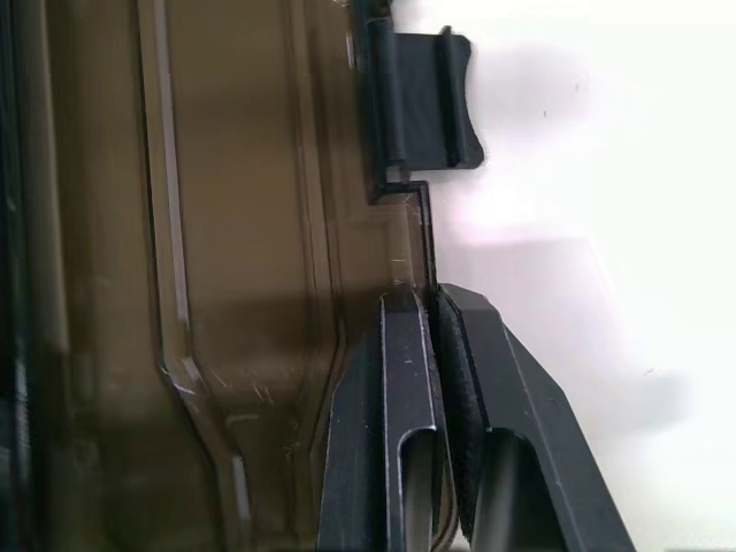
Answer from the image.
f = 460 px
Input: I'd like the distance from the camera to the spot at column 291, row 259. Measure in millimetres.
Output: 102 millimetres
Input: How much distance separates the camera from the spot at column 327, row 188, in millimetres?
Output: 103 millimetres
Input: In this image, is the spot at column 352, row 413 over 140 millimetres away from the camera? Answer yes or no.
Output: no
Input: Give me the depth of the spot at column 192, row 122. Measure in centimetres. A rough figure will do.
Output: 10 centimetres
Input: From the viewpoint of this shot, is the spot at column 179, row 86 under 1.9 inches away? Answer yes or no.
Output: no
